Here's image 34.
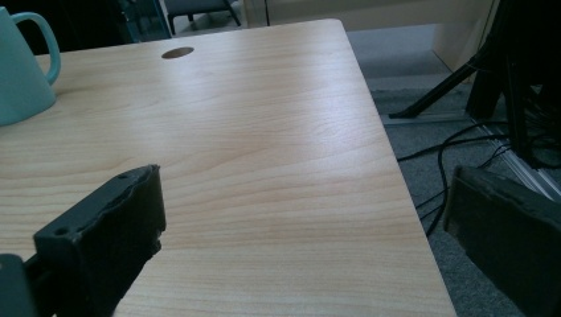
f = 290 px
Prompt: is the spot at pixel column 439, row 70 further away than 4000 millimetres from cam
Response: no

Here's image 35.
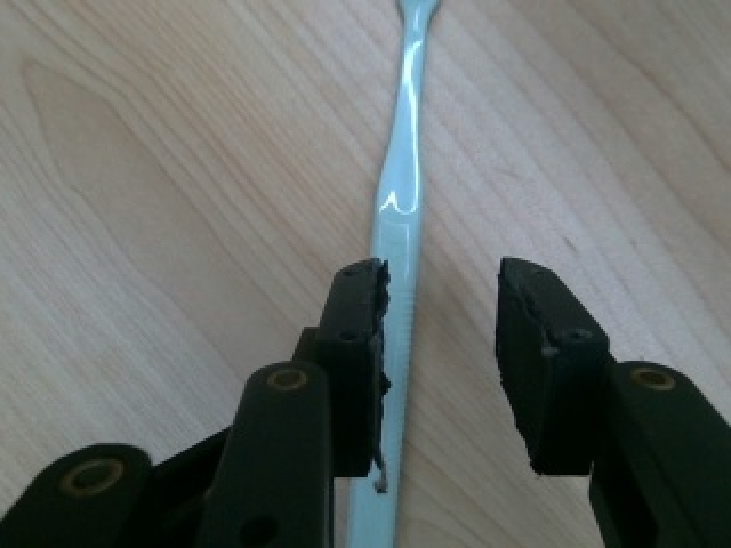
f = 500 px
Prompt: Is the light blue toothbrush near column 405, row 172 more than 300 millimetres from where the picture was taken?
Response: no

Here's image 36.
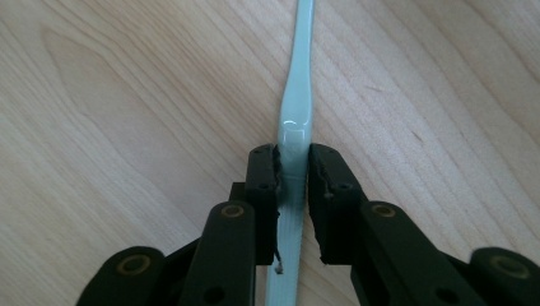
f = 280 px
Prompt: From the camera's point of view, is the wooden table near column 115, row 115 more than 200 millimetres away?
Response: no

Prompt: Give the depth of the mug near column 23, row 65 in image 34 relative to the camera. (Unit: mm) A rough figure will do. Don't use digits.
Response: three hundred three millimetres

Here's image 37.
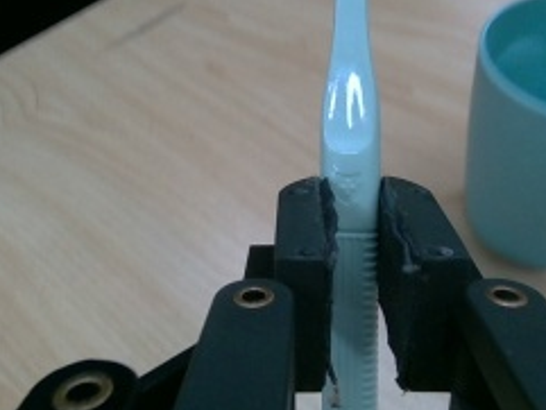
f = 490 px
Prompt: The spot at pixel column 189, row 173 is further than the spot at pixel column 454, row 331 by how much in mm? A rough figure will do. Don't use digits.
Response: two hundred twenty-eight millimetres

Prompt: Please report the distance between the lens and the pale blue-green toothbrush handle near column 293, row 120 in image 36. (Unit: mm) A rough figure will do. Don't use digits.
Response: one hundred two millimetres

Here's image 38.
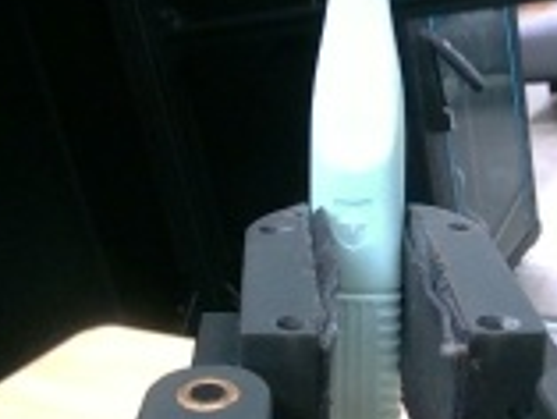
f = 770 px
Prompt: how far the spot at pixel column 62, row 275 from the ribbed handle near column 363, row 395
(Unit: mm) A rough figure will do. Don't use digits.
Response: one thousand three hundred thirteen millimetres

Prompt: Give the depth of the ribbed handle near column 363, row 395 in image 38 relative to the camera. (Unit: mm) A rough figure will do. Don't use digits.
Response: ninety-seven millimetres

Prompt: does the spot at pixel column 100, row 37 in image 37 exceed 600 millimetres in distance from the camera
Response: no

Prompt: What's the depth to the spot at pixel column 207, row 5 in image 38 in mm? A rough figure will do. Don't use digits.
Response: one thousand three hundred eight millimetres

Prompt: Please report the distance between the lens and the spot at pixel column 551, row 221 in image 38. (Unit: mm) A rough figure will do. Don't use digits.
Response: two thousand two hundred fifty-five millimetres

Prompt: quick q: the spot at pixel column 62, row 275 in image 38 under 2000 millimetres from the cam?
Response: yes

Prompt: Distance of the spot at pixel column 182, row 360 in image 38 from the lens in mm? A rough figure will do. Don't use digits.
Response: five hundred thirteen millimetres

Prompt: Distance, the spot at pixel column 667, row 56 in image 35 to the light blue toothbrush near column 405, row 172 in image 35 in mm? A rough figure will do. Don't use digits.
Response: seventy-eight millimetres

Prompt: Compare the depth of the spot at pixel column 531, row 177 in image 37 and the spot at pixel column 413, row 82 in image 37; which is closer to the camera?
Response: the spot at pixel column 531, row 177 in image 37

